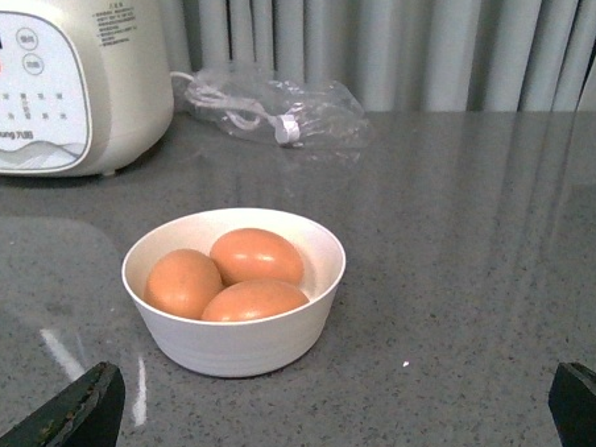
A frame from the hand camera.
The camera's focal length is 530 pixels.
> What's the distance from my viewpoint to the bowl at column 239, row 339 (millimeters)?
The estimated depth of the bowl at column 239, row 339 from the camera is 236 millimeters.
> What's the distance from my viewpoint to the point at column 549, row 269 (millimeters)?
The estimated depth of the point at column 549, row 269 from the camera is 361 millimeters.
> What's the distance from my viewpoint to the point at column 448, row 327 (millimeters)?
The estimated depth of the point at column 448, row 327 from the camera is 303 millimeters.
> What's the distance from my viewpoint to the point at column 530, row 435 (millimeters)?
The estimated depth of the point at column 530, row 435 from the camera is 233 millimeters.
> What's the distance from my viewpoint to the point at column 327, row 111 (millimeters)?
The estimated depth of the point at column 327, row 111 from the camera is 580 millimeters.
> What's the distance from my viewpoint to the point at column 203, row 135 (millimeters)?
The estimated depth of the point at column 203, row 135 from the camera is 628 millimeters.
